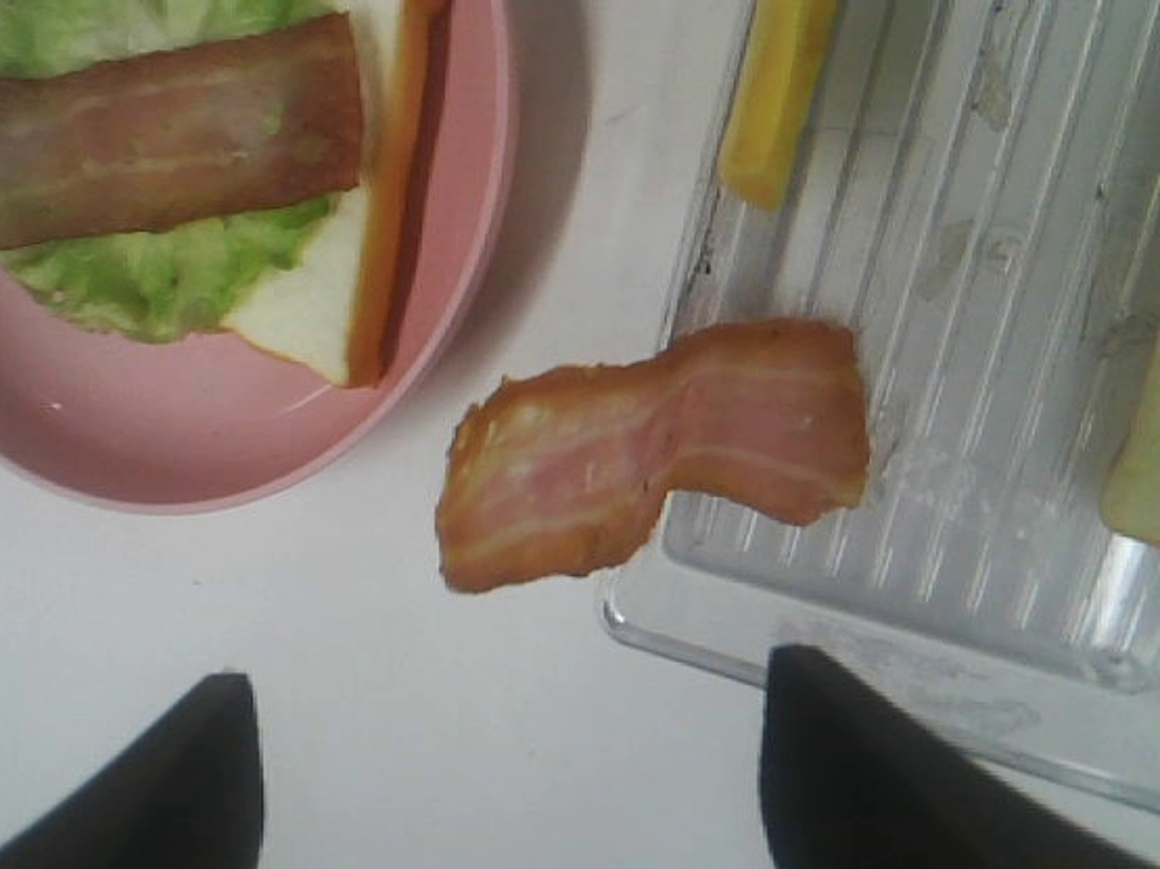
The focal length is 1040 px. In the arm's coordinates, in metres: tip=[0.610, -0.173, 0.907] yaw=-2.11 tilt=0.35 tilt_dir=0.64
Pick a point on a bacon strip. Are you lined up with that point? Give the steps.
Bacon strip: at (749, 412)
Spot straight below the gripper: (634, 513)
Gap right in the picture ≈ 0.018 m
Gap up in the picture ≈ 0.014 m
Picture right, in the arm's axes = (cos(yaw), sin(yaw)) = (cos(-2.11), sin(-2.11)) = (-0.513, -0.858)
Picture up, in the arm's axes = (-sin(yaw), cos(yaw)) = (0.858, -0.513)
Move = gap right × picture right + gap up × picture up = 0.018 × (-0.513, -0.858) + 0.014 × (0.858, -0.513) = (0.003, -0.023) m
Goal = tip + move = (0.610, -0.173) + (0.003, -0.023) = (0.613, -0.196) m
Length of the move = √(0.003² + (-0.023)²) = 0.023 m
Lined up (within 0.02 m)? 0.023 ≥ 0.02, so no
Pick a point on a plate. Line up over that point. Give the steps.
Plate: at (201, 423)
Spot straight below the gripper: (634, 513)
Gap right in the picture ≈ -0.138 m
Gap up in the picture ≈ -0.001 m
Picture right, in the arm's axes = (cos(yaw), sin(yaw)) = (cos(-2.11), sin(-2.11)) = (-0.513, -0.858)
Picture up, in the arm's axes = (-sin(yaw), cos(yaw)) = (0.858, -0.513)
Move = gap right × picture right + gap up × picture up = -0.138 × (-0.513, -0.858) + (-0.001) × (0.858, -0.513) = (0.070, 0.119) m
Goal = tip + move = (0.610, -0.173) + (0.070, 0.119) = (0.680, -0.054) m
Length of the move = √(0.070² + 0.119²) = 0.138 m
Lined up to begin with (within 0.02 m)? 0.138 ≥ 0.02, so no
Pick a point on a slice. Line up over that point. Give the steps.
Slice: at (316, 314)
Spot straight below the gripper: (634, 513)
Gap right in the picture ≈ -0.092 m
Gap up in the picture ≈ 0.033 m
Picture right, in the arm's axes = (cos(yaw), sin(yaw)) = (cos(-2.11), sin(-2.11)) = (-0.513, -0.858)
Picture up, in the arm's axes = (-sin(yaw), cos(yaw)) = (0.858, -0.513)
Move = gap right × picture right + gap up × picture up = -0.092 × (-0.513, -0.858) + 0.033 × (0.858, -0.513) = (0.076, 0.062) m
Goal = tip + move = (0.610, -0.173) + (0.076, 0.062) = (0.686, -0.111) m
Length of the move = √(0.076² + 0.062²) = 0.098 m
Lined up to begin with (within 0.02 m)? 0.098 ≥ 0.02, so no
